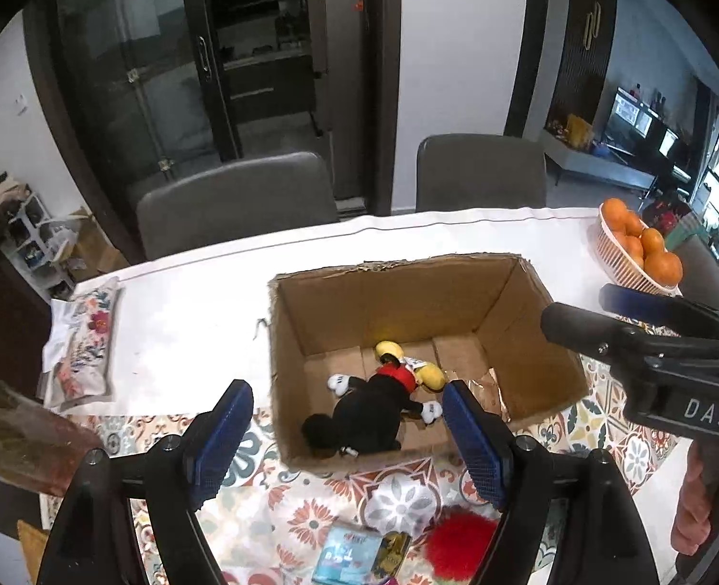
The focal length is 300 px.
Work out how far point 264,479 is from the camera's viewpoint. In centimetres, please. 26.0 cm
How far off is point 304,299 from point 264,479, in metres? 0.203 m
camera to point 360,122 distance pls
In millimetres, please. 1333 mm
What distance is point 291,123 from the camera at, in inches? 86.3 in
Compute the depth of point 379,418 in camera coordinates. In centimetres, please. 24.8 cm
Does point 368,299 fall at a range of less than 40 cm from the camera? yes
